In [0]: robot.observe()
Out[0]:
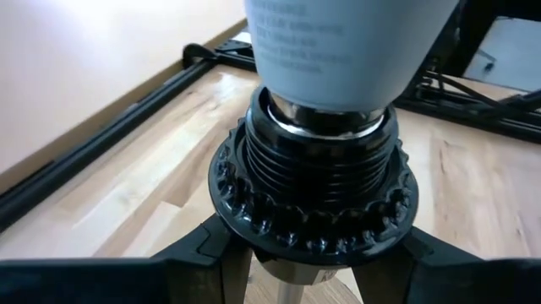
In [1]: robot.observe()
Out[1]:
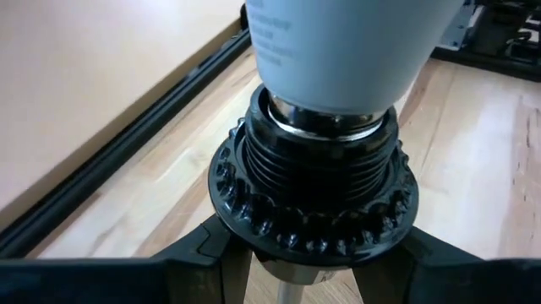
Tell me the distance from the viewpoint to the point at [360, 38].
Roughly 1.7 in.
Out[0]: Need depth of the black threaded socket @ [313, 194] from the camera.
Roughly 2.5 in.
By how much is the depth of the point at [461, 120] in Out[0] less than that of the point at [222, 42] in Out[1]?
3.3 in.
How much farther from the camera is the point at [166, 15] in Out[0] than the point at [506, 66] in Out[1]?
14.5 in.
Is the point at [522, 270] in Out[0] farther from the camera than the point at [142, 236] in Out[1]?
No.
